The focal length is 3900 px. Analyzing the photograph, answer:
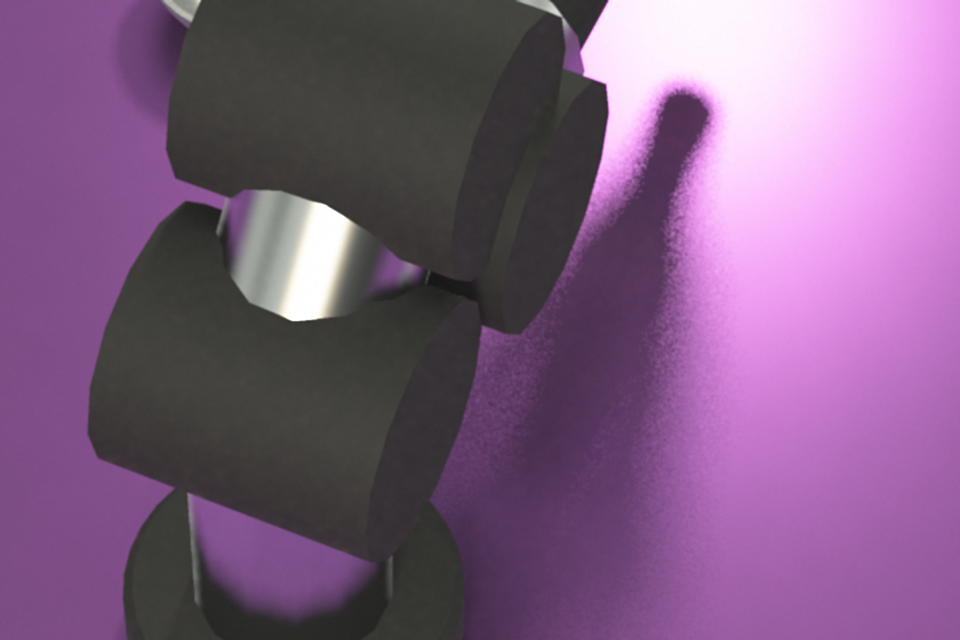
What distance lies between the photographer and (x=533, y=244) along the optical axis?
58.25 inches

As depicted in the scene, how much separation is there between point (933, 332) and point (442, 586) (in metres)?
0.27

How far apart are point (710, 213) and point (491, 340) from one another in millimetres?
121

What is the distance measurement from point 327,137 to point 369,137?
0.052 ft

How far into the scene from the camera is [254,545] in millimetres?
1482

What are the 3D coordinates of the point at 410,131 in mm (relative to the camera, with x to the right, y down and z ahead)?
(-25, -67, 1379)

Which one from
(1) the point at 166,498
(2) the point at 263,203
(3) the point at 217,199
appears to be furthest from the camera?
(3) the point at 217,199

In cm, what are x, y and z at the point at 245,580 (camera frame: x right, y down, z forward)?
(-9.0, 10.0, 150.3)

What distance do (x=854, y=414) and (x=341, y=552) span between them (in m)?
0.28

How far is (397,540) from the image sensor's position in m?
1.47

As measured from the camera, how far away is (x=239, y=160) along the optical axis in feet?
4.62

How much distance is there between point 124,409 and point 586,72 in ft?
1.38

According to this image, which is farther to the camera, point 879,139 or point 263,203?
point 879,139

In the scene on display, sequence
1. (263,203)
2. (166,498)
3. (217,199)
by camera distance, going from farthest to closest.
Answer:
(217,199) → (166,498) → (263,203)

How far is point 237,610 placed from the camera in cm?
152.5

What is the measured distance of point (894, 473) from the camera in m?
1.65

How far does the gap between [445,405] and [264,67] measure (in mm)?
157

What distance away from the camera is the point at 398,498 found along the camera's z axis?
1.45m

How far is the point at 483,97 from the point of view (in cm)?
137.5

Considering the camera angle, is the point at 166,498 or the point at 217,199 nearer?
the point at 166,498

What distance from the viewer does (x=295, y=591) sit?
1.50 m

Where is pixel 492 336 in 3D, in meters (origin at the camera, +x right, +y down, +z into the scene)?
(0.005, 0.007, 1.690)
